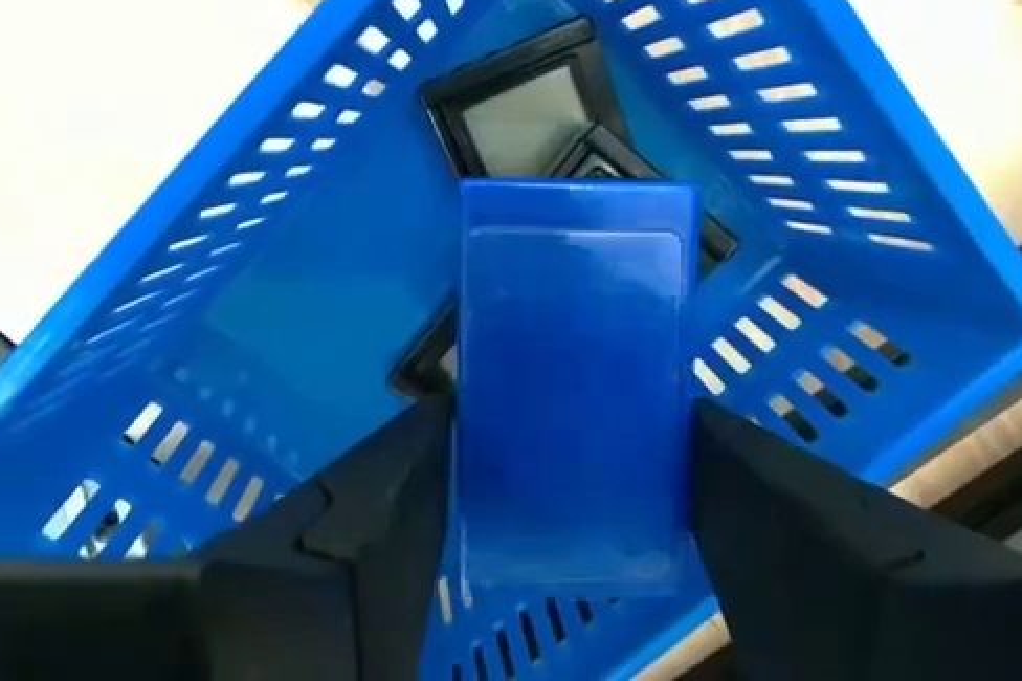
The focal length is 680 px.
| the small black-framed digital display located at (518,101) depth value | 137 mm. |
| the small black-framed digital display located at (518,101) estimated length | 37 mm. |
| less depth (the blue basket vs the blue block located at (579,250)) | The blue block. |
